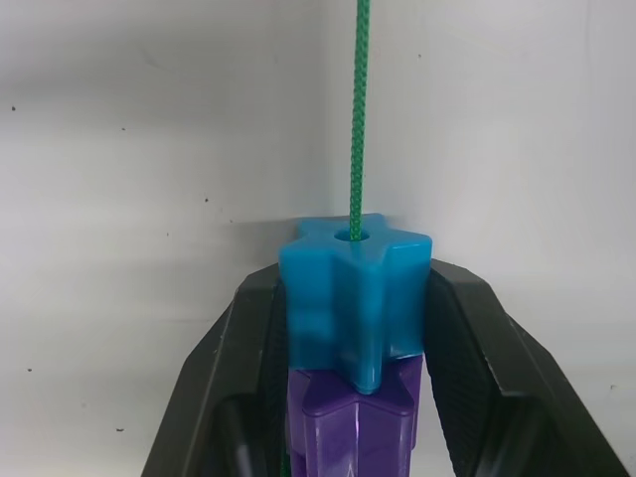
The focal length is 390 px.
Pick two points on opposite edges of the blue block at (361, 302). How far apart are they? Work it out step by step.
Physical span: about 3.0 cm
Edge pixels: (287, 296), (422, 308)
Span in the image = sqrt((422 - 287)^2 + (308 - 296)^2) = 136 px
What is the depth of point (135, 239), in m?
0.103
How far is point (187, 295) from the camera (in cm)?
10.9
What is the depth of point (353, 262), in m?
0.077
